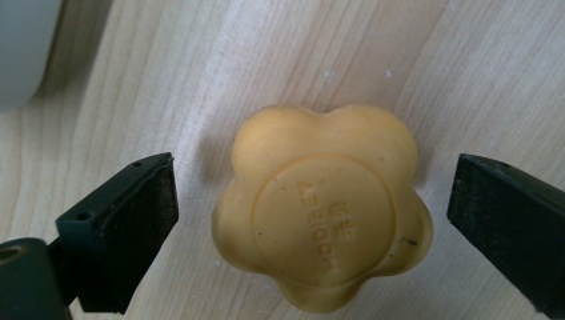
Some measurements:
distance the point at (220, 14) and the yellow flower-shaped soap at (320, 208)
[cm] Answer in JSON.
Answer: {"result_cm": 7.2}
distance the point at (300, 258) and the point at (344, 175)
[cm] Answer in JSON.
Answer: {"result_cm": 2.5}
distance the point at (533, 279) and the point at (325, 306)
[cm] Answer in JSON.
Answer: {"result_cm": 5.0}
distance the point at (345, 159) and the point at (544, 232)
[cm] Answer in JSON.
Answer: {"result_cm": 4.5}
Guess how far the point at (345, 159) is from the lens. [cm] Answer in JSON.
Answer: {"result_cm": 7.3}
